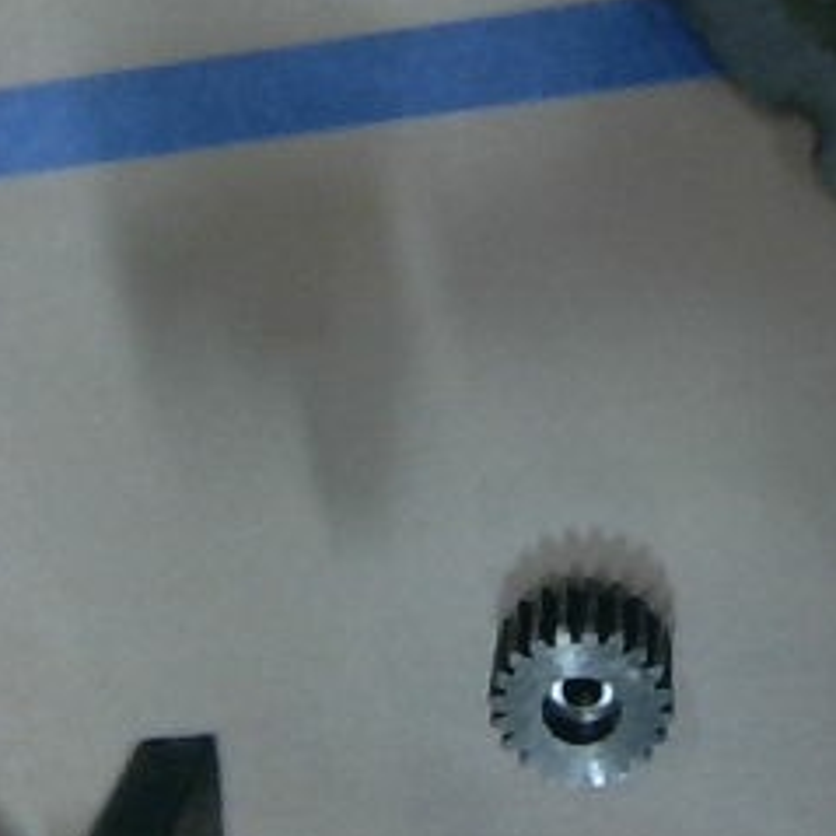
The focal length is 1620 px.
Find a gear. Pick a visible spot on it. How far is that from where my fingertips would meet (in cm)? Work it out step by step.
Where the fingertips would meet: pixel (677, 773), depth ≈ 16.0 cm
Gear: pixel (585, 655), depth ≈ 18.8 cm
Forward = object depth - fingertip depth = 18.8 - 16.0 = 2.8 cm
Right of the fingertips ≈ -0.8 cm
Down from the fingertips ≈ -0.4 cm
Straight-line distance = sqrt(forward^2 + right^2 + down^2) = sqrt(2.8^2 + (-0.8)^2 + (-0.4)^2) = 2.9 cm
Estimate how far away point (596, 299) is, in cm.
18.5
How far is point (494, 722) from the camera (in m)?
0.19
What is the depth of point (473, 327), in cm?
18.6
